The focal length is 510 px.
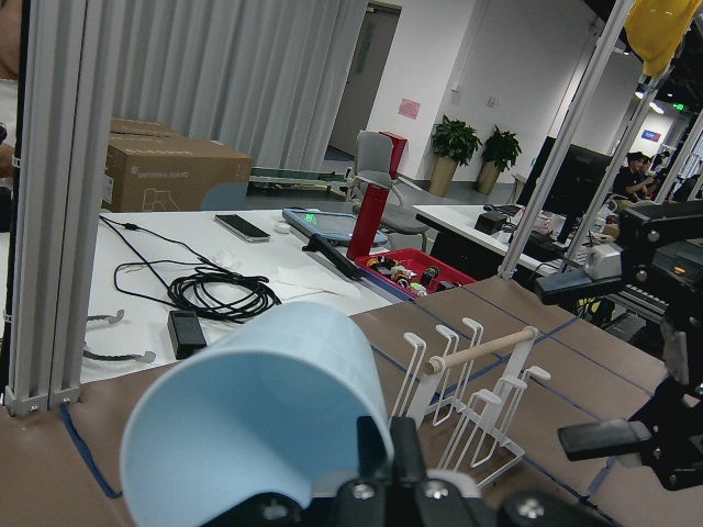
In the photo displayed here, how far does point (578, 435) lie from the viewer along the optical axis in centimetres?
29.2

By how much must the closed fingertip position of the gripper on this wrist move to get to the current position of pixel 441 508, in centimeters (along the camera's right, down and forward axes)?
(0.6, -0.6, -5.3)

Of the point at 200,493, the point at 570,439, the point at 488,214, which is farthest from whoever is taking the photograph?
the point at 488,214

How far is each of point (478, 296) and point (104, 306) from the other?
83.1 cm

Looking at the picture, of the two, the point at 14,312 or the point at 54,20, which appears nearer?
the point at 54,20

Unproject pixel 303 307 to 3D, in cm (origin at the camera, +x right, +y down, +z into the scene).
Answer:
(-1.9, 1.6, 19.6)

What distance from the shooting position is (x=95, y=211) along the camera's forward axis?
47.7 cm

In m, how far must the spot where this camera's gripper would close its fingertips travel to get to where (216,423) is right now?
0.06

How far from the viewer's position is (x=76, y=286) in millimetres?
499

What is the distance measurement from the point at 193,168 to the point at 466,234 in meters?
1.74

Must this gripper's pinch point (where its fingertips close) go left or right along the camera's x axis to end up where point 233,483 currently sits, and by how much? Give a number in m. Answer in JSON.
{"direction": "left", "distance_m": 0.052}

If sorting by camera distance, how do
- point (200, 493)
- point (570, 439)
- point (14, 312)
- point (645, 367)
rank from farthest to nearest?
point (645, 367)
point (14, 312)
point (570, 439)
point (200, 493)

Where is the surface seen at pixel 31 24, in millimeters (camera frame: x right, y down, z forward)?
(-250, -187, 392)

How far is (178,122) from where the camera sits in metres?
3.76

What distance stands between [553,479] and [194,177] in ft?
9.18

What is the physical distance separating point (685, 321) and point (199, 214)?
1.34 metres

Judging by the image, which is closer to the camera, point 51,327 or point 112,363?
point 51,327

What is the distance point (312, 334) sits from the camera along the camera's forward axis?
0.16 m

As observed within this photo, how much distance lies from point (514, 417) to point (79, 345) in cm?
62.8

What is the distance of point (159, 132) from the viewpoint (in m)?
3.33

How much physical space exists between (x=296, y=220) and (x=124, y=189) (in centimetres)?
161.7

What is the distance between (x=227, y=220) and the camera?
1.42 meters

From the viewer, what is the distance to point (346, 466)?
0.18 meters

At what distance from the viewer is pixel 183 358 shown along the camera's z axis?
817 millimetres

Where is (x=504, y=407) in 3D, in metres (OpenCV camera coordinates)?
(0.235, 0.222, 0.796)

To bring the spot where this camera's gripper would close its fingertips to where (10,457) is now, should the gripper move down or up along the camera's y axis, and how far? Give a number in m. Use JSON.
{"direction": "down", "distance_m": 0.124}

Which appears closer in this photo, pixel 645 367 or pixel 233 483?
pixel 233 483
